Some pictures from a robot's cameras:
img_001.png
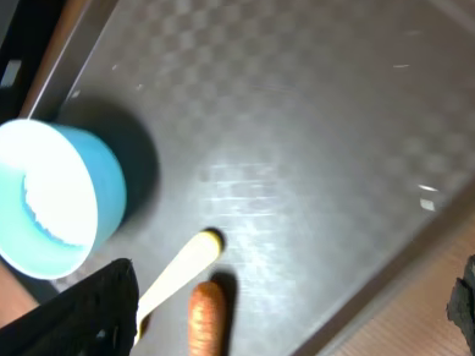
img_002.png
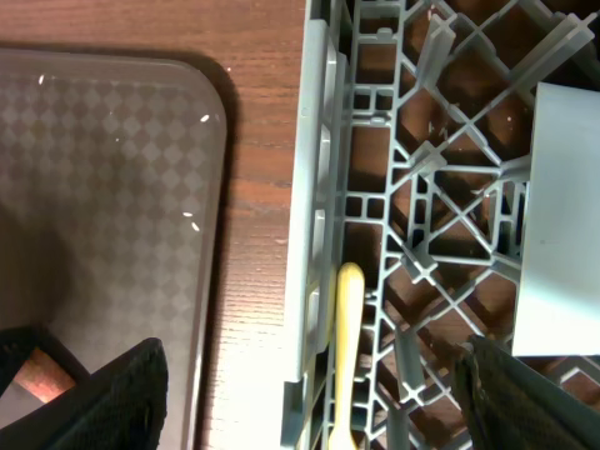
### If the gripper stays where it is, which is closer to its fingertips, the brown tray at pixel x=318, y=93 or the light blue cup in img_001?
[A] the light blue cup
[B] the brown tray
B

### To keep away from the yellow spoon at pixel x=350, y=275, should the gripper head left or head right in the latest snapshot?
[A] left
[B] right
A

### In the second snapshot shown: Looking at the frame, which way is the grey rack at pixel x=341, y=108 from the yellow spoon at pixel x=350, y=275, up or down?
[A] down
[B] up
B

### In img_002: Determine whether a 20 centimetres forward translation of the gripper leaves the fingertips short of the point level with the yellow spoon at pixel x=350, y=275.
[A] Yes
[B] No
B

